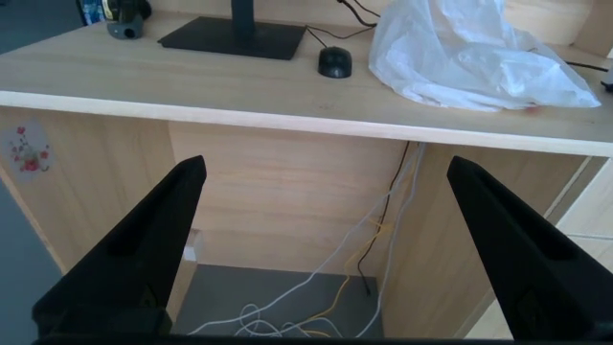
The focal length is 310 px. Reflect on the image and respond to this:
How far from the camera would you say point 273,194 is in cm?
97.4

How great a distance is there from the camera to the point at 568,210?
1.275 feet

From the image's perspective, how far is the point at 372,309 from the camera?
1.074m

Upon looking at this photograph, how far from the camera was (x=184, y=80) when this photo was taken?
1.298 ft

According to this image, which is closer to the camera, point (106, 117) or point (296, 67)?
point (296, 67)

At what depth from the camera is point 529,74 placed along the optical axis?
1.020ft

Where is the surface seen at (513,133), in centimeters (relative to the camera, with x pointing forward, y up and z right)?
(32.7, 5.0, 23.2)

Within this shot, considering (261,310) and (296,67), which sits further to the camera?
(261,310)

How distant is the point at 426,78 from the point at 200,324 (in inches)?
39.55

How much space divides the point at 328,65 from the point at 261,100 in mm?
131

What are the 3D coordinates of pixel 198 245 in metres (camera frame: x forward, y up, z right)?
(1.082, -0.230, -0.352)

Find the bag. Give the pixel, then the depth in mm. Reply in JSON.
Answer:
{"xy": [469, 53], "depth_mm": 337}

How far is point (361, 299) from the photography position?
3.590ft

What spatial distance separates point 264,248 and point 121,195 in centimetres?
56.0

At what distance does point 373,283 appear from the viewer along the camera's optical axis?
1131 millimetres

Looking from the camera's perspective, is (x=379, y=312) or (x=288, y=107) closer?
(x=288, y=107)

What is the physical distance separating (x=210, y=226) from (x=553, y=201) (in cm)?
93.6

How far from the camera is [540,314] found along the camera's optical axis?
0.248 ft
